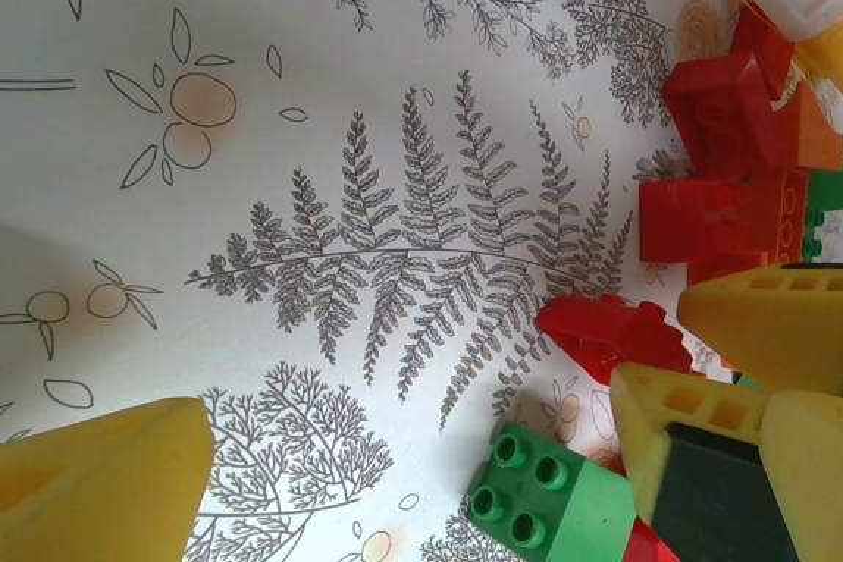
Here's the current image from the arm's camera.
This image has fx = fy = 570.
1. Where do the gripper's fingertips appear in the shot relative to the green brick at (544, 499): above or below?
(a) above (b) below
a
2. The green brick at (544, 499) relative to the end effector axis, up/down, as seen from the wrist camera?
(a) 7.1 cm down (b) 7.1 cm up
a
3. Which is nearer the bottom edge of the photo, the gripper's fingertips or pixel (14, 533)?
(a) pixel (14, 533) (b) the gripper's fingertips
a
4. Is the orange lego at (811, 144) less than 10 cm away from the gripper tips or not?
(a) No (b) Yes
a
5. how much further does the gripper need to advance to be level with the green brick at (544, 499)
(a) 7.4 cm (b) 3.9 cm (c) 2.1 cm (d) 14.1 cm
b
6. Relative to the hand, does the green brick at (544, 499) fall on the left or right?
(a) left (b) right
b
